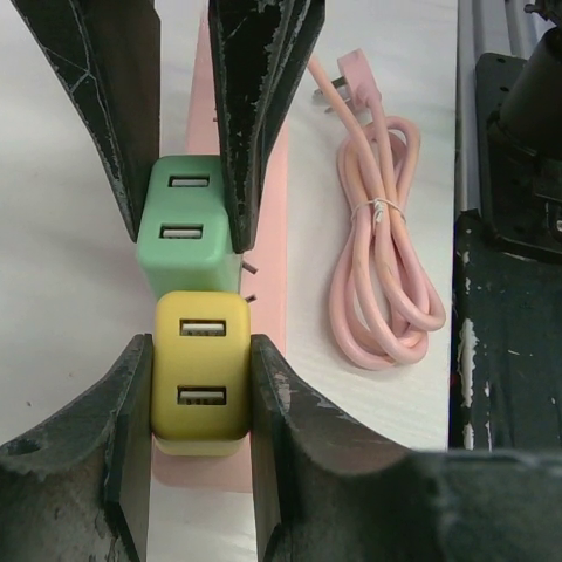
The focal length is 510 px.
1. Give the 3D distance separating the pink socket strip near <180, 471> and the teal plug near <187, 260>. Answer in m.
0.074 meters
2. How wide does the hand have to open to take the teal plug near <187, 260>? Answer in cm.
2.5 centimeters
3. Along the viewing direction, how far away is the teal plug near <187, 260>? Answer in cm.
13.7 centimeters
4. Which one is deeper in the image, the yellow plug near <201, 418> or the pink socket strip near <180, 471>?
The pink socket strip
